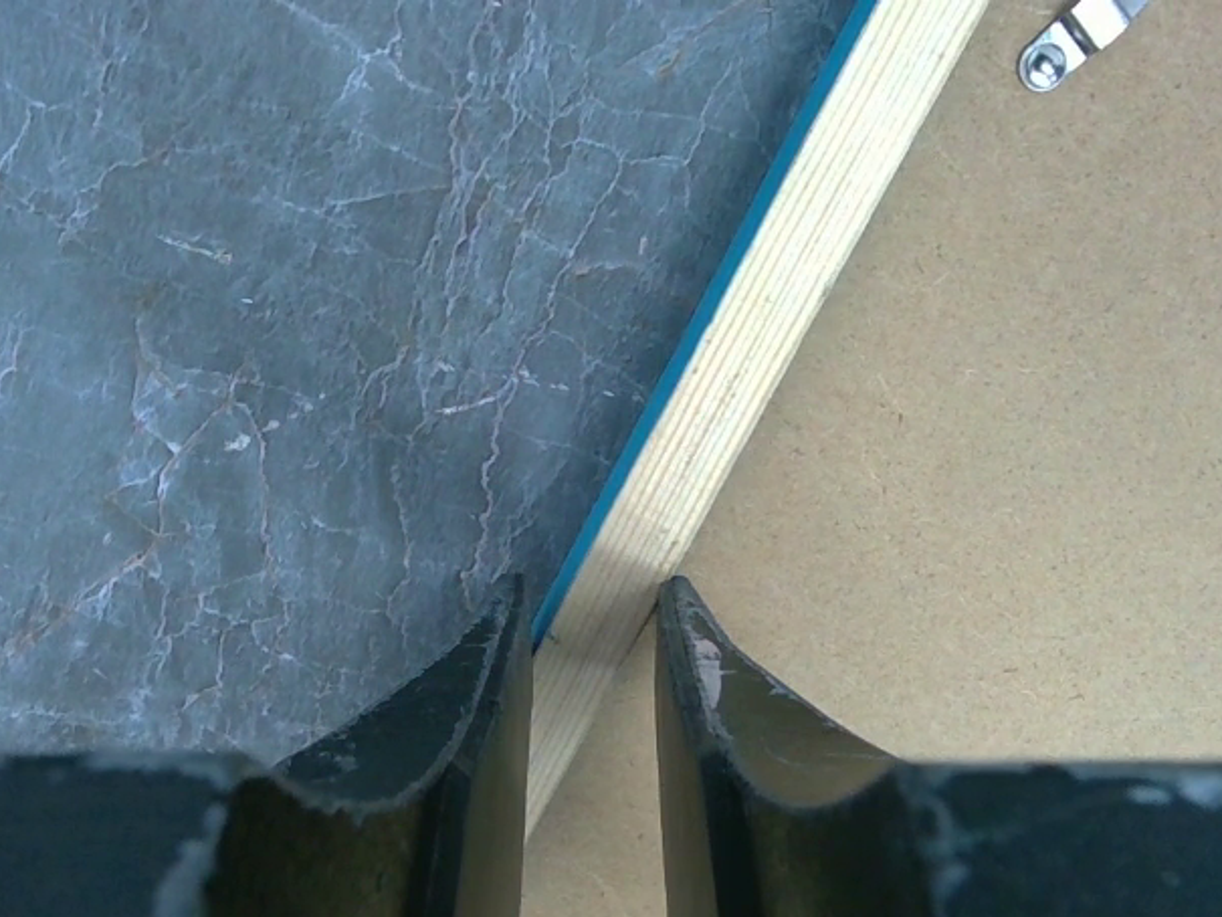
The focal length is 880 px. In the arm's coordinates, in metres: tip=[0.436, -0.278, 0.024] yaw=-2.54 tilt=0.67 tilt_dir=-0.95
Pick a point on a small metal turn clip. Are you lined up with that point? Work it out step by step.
Small metal turn clip: pixel (1059, 55)
Going straight down, the gripper lands at: (594, 596)
Offset right in the picture ≈ 0.072 m
Offset up in the picture ≈ 0.085 m
Picture right, in the arm's axes = (cos(yaw), sin(yaw)) = (cos(-2.54), sin(-2.54)) = (-0.824, -0.566)
Picture up, in the arm's axes = (-sin(yaw), cos(yaw)) = (0.566, -0.824)
Move = offset right × picture right + offset up × picture up = 0.072 × (-0.824, -0.566) + 0.085 × (0.566, -0.824) = (-0.011, -0.111) m
Target = tip + move = (0.436, -0.278) + (-0.011, -0.111) = (0.425, -0.389) m
Distance to move = √((-0.011)² + (-0.111)²) = 0.112 m
Lined up (within 0.02 m)? 0.112 ≥ 0.02, so no
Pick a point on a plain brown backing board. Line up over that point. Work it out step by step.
Plain brown backing board: pixel (1071, 544)
Going straight down, the gripper lands at: (594, 596)
Offset right in the picture ≈ 0.083 m
Offset up in the picture ≈ 0.007 m
Picture right, in the arm's axes = (cos(yaw), sin(yaw)) = (cos(-2.54), sin(-2.54)) = (-0.824, -0.566)
Picture up, in the arm's axes = (-sin(yaw), cos(yaw)) = (0.566, -0.824)
Move = offset right × picture right + offset up × picture up = 0.083 × (-0.824, -0.566) + 0.007 × (0.566, -0.824) = (-0.064, -0.053) m
Target = tip + move = (0.436, -0.278) + (-0.064, -0.053) = (0.372, -0.331) m
Distance to move = √((-0.064)² + (-0.053)²) = 0.083 m
Lined up before the move (within 0.02 m)? 0.083 ≥ 0.02, so no
